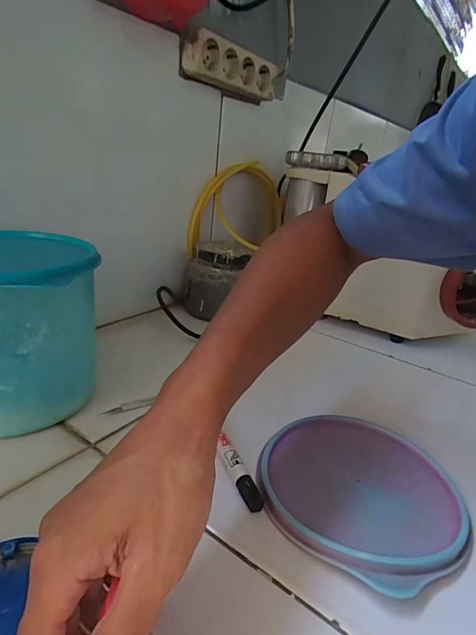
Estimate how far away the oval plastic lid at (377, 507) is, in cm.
33.1
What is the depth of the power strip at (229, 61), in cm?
61.6
